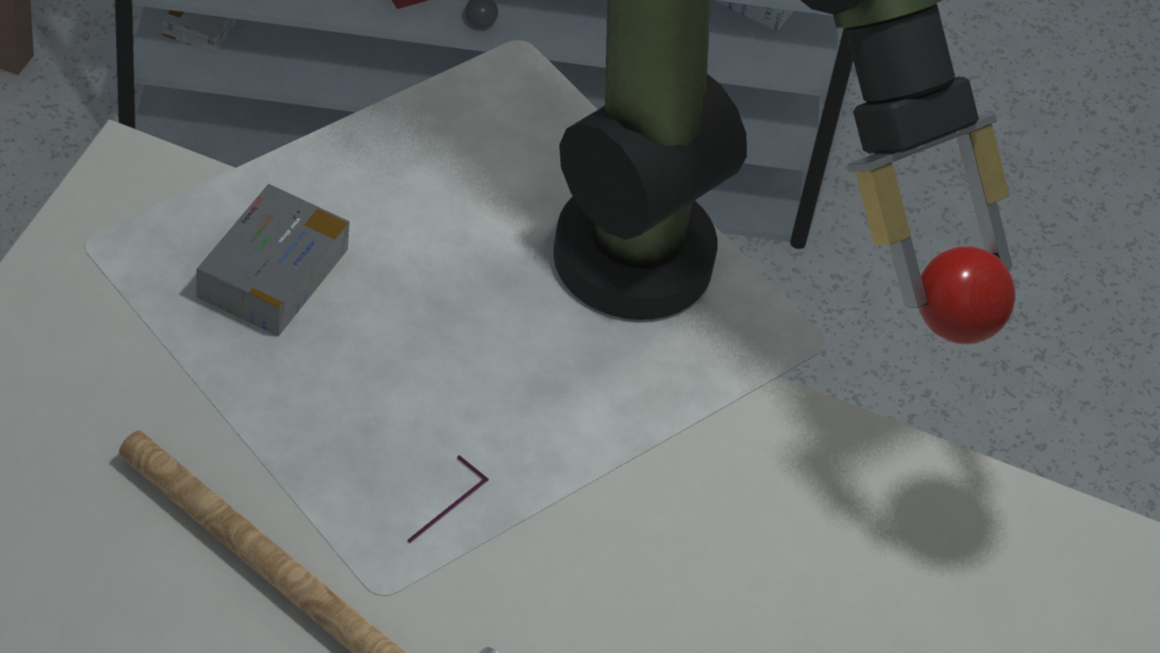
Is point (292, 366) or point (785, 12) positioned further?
point (785, 12)

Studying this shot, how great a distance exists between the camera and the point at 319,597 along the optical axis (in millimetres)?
1979

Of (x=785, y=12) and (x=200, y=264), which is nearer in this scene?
(x=200, y=264)

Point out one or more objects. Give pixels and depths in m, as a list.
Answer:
- hex key (456, 502): 2.073 m

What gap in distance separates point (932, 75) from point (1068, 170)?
5.705 ft

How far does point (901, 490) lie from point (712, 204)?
1.360 metres

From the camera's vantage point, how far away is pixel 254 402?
2118 millimetres

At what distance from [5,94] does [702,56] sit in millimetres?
1627

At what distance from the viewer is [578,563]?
2.054 metres

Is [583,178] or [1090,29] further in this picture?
[1090,29]

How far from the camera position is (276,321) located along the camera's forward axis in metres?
2.149

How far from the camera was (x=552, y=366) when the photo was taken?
2173 millimetres

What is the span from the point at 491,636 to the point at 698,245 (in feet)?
1.321

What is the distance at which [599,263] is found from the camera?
2.203 m

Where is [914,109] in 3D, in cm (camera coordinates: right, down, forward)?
(23.2, -15.1, 189.4)

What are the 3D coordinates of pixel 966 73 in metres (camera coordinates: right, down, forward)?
(0.522, -0.342, 3.681)

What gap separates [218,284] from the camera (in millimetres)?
2153

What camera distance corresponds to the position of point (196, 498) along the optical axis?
2025mm
